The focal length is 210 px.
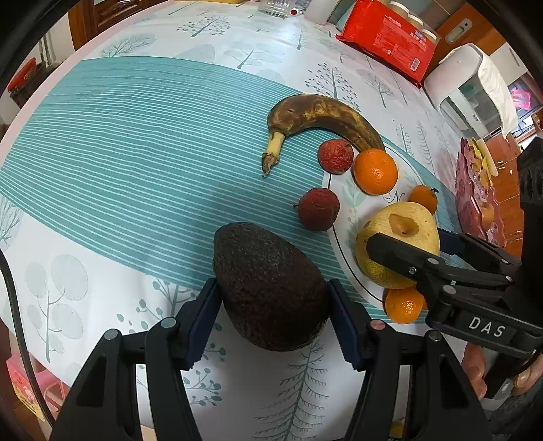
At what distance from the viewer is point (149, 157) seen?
13.7 cm

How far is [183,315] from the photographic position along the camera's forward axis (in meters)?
0.084

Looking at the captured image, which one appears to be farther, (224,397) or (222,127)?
(222,127)

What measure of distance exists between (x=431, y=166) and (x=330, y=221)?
28.3 cm

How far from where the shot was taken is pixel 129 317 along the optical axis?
108mm

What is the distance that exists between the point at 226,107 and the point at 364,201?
16.1cm

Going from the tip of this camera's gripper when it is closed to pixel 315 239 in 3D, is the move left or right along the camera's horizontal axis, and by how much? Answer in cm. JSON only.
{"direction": "right", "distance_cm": 3.6}

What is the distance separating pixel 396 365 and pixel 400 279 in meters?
0.090

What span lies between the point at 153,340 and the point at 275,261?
0.065 meters

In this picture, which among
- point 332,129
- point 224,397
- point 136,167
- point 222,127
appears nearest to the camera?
point 224,397

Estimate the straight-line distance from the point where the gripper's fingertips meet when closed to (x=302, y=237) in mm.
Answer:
47

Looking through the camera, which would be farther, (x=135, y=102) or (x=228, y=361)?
(x=135, y=102)

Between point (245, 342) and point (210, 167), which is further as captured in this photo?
point (210, 167)

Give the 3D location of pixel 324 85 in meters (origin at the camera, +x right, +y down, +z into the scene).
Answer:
(0.073, -0.194, 0.225)

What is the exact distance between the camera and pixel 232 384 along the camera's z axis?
116 mm

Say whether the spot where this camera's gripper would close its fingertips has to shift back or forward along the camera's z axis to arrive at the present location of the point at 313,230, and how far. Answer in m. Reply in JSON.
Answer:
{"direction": "forward", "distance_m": 0.019}

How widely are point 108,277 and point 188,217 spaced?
7.4cm

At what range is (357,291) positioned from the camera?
16.1 cm

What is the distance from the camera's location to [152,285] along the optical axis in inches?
4.68

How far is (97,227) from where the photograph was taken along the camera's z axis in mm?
114

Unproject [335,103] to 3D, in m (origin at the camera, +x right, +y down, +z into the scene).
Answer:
(0.065, -0.125, 0.172)

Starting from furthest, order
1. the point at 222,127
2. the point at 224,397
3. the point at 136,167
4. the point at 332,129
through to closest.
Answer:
the point at 332,129, the point at 222,127, the point at 136,167, the point at 224,397

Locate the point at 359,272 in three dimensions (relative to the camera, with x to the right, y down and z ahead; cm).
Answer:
(7.8, 3.7, 16.7)

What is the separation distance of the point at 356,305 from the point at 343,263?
7.8 cm

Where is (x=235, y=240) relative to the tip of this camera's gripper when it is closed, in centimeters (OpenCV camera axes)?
(-1.7, -2.9, -2.5)

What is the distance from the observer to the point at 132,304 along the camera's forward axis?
111 millimetres

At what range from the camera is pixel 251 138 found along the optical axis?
16.7 centimetres
